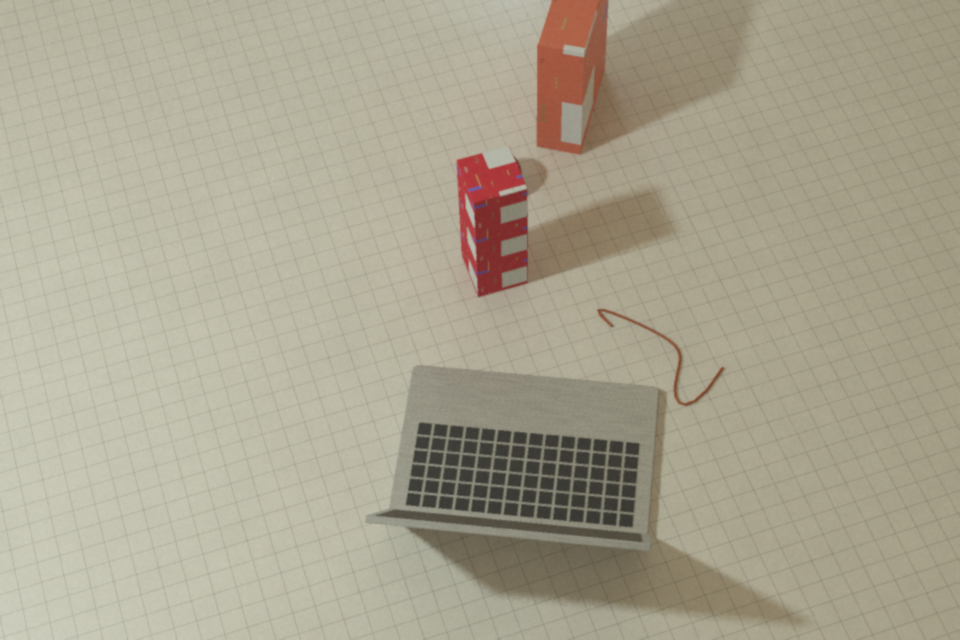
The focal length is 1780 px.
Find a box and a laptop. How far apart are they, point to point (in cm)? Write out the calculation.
Box: pixel (569, 71), depth ≈ 221.8 cm
Laptop: pixel (526, 458), depth ≈ 208.6 cm
Offset across the image ≈ 47.7 cm
Depth offset = 221.8 − 208.6 = 13.2 cm
Total distance = √(offset across the image² + depth offset²) = √(47.7² + 13.2²) = 49.5 cm
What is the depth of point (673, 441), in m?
2.108
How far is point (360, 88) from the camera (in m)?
2.423
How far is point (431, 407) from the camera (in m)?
2.127
